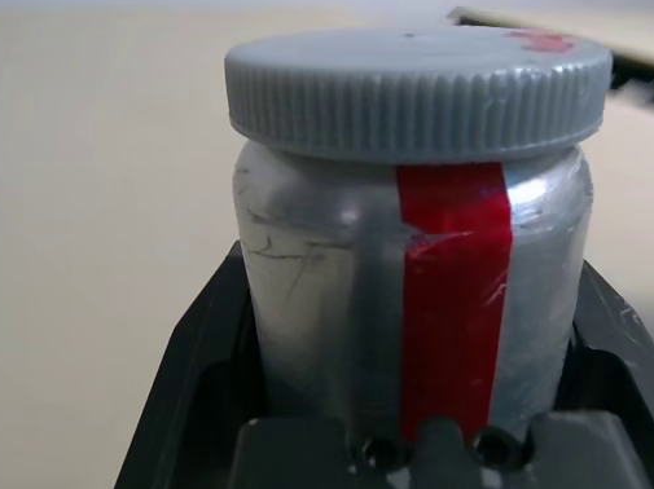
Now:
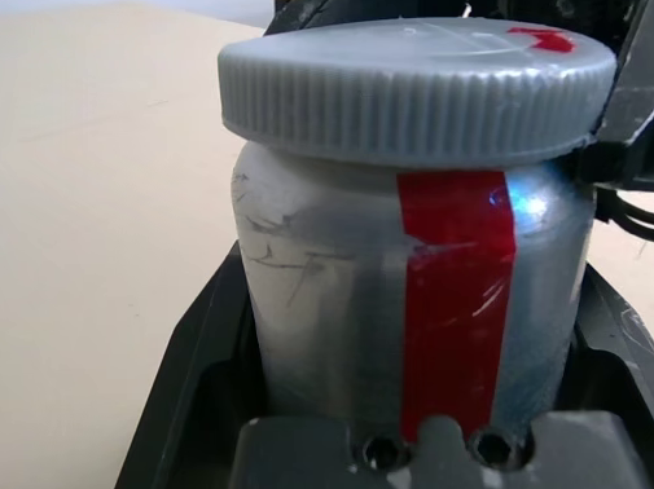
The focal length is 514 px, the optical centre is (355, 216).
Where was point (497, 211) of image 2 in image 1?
moved
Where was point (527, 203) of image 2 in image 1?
moved
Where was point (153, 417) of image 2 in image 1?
on the gripper
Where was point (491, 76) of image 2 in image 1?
moved
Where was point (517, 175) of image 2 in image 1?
moved
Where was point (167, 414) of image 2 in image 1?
on the gripper
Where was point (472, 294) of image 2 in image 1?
on the gripper
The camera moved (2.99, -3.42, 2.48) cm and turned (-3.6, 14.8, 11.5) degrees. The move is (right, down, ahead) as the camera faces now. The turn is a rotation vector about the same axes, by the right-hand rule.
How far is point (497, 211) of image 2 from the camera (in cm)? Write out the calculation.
Match in image 1: it moved, so can't triangulate
Estimated depth ≈ 6.6 cm
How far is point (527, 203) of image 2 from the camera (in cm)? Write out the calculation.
Match in image 1: it moved, so can't triangulate
Estimated depth ≈ 6.7 cm
